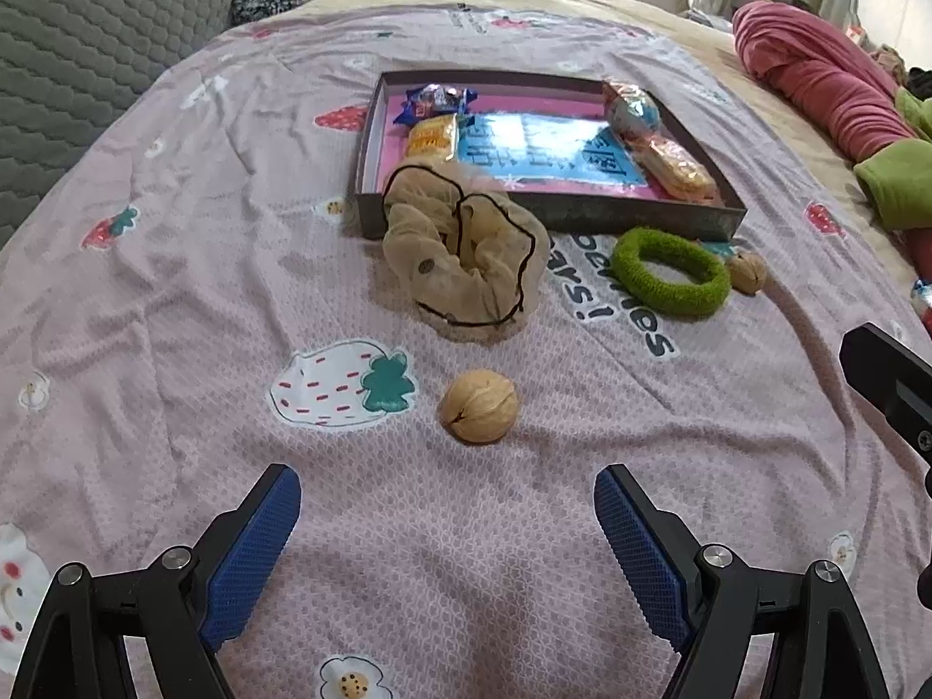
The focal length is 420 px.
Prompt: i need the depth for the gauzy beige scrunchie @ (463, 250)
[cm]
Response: 23.7 cm

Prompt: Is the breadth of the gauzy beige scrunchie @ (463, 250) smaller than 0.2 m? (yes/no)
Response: Yes

